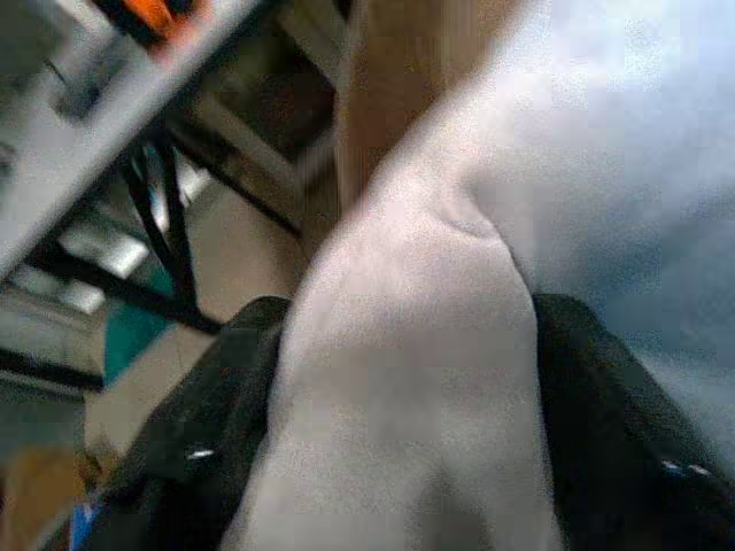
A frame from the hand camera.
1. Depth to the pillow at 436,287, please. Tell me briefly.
Somewhere near 7.6 cm.
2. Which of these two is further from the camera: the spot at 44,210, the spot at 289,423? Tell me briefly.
My answer is the spot at 44,210.
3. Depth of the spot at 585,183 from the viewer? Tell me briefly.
It's roughly 8.3 cm from the lens.
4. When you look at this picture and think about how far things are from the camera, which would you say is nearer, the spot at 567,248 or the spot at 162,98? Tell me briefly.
The spot at 567,248 is nearer.
